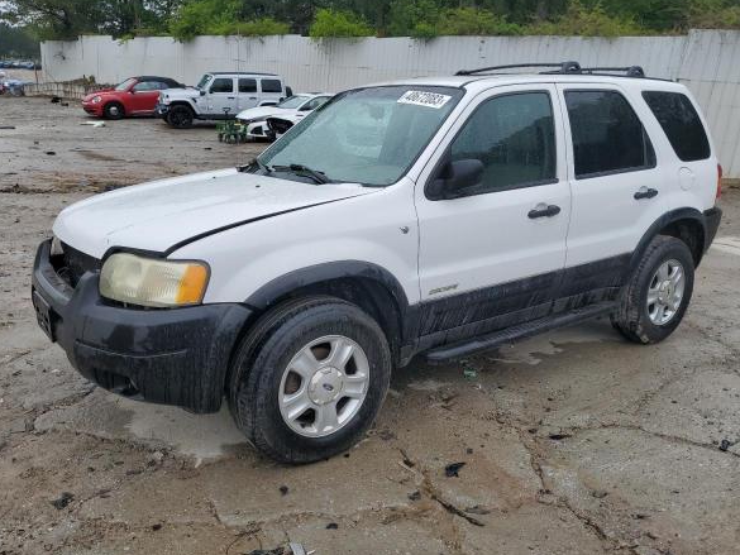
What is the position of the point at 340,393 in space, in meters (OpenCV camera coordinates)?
(-0.14, 0.56, 3.31)

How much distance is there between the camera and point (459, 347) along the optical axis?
12.3ft

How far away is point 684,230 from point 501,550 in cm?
321

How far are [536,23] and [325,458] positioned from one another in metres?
18.7

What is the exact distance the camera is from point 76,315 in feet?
9.86

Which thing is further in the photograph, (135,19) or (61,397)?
(135,19)

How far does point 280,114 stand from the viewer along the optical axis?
1820 centimetres

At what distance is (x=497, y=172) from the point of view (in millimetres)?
3794

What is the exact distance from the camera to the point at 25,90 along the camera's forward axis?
40.8m

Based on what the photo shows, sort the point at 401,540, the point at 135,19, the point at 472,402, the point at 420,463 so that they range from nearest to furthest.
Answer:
the point at 401,540
the point at 420,463
the point at 472,402
the point at 135,19

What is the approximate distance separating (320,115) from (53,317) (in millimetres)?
2017

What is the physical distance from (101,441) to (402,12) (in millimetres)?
30111

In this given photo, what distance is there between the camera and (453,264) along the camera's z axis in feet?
11.9

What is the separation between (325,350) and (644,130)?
8.97 feet

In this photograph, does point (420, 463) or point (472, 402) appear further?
point (472, 402)

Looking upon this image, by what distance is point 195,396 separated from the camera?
298cm

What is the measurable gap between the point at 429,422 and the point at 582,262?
1397mm

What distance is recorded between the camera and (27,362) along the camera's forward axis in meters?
4.44

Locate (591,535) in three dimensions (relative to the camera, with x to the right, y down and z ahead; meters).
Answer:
(0.93, 1.08, 2.87)

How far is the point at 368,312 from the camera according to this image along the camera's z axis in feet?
11.5

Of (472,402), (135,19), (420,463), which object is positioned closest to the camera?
(420,463)

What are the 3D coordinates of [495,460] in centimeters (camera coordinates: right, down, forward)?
(62, 91, 343)

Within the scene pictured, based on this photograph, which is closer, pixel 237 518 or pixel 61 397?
pixel 237 518
